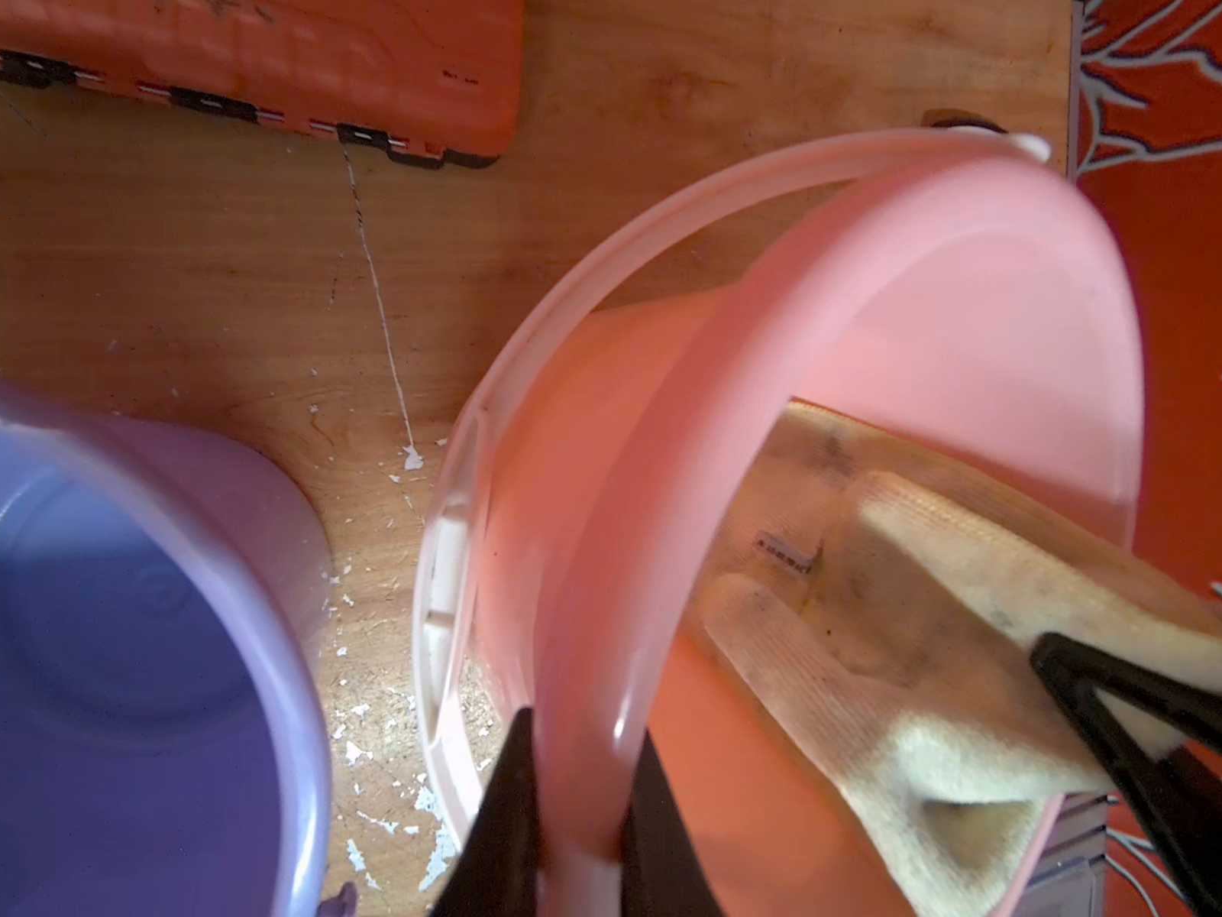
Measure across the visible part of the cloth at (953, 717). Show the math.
True size ≈ 13.0 cm
Edges: (881, 860), (1058, 515)
Size in pixels = √((1058 - 881)² + (860 - 515)²) = 388 px
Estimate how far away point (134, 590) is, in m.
0.261
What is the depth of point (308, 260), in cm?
27.5
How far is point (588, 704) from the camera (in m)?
0.068
